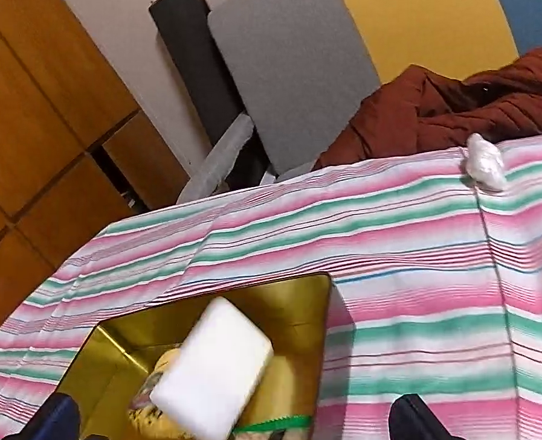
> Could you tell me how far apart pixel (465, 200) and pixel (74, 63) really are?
129.7 cm
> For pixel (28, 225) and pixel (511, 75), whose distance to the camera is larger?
pixel (28, 225)
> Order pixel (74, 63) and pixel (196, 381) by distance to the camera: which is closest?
pixel (196, 381)
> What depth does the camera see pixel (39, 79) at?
96.1 cm
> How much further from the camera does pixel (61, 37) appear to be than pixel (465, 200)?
76.2 cm
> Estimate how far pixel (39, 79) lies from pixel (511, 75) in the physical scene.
121.3 cm
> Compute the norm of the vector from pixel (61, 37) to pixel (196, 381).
135.8 cm
